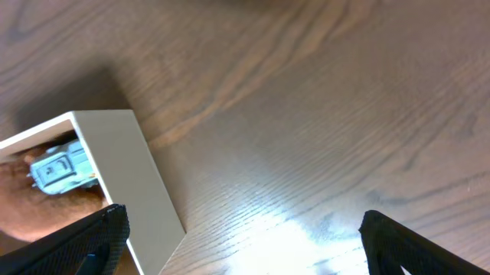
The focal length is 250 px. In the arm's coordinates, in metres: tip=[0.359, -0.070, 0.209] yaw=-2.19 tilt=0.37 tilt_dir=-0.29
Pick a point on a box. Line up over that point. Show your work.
Box: at (108, 131)
Spot straight below the gripper: (265, 151)
Gap right in the picture ≈ -0.165 m
Gap up in the picture ≈ 0.027 m
Picture right, in the arm's axes = (cos(yaw), sin(yaw)) = (cos(-2.19), sin(-2.19)) = (-0.580, -0.814)
Picture up, in the arm's axes = (-sin(yaw), cos(yaw)) = (0.814, -0.580)
Move = gap right · picture right + gap up · picture up = -0.165 · (-0.580, -0.814) + 0.027 · (0.814, -0.580) = (0.118, 0.119) m
Goal = tip + move = (0.359, -0.070) + (0.118, 0.119) = (0.477, 0.049) m
Distance to move = √(0.118² + 0.119²) = 0.168 m
Lined up before moving (within 0.02 m)? 0.168 ≥ 0.02, so no
